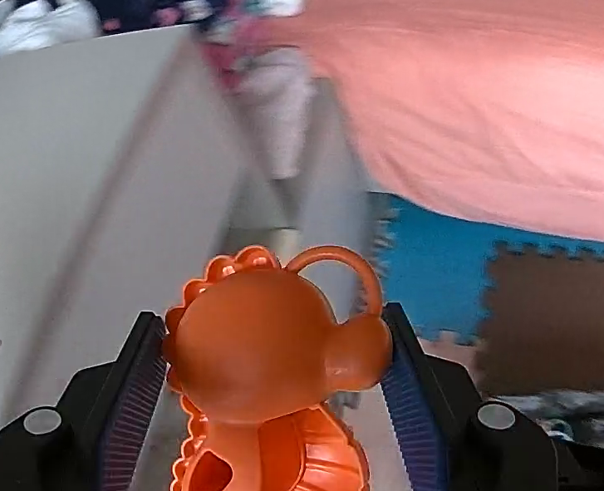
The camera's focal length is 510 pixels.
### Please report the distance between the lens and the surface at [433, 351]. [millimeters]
~957 mm

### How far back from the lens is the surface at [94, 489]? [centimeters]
~6.4 cm

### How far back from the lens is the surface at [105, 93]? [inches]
~15.0 in

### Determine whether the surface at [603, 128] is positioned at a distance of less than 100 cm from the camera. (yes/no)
yes

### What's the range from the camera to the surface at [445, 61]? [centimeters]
~71.1 cm

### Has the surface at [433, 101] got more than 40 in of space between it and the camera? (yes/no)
no

